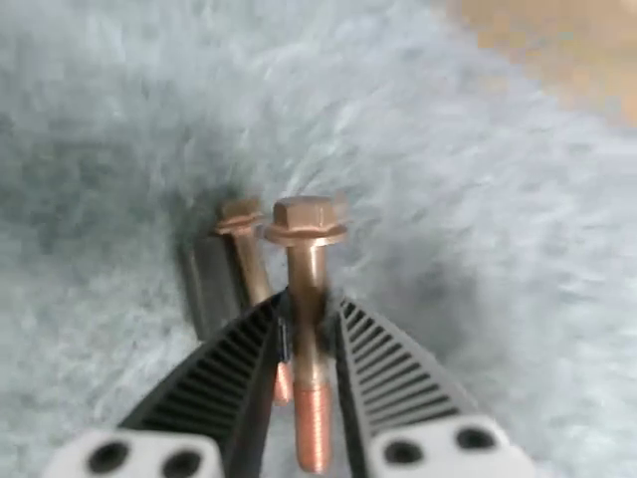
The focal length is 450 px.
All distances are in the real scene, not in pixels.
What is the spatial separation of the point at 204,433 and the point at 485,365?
13.5 centimetres

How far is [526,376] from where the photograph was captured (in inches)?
7.37

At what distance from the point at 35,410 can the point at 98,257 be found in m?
0.053

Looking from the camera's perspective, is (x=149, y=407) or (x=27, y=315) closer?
(x=149, y=407)

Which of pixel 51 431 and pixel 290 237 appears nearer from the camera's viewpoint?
pixel 290 237

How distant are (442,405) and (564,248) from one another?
140mm

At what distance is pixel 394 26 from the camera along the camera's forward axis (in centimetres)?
17.3

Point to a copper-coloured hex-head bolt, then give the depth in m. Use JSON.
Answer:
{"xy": [309, 245], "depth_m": 0.100}

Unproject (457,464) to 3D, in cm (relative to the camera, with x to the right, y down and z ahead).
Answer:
(2.1, 3.4, 6.8)

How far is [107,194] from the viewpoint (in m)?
0.151

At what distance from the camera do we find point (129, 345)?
0.499 feet

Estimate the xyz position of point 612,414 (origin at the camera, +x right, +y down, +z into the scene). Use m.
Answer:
(0.130, 0.078, 0.197)

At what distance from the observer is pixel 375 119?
172 millimetres

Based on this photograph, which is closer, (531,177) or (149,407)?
(149,407)

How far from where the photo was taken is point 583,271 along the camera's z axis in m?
0.194

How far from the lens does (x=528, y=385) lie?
187 millimetres

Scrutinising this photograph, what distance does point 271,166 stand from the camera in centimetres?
16.3

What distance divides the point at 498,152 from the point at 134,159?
140 millimetres
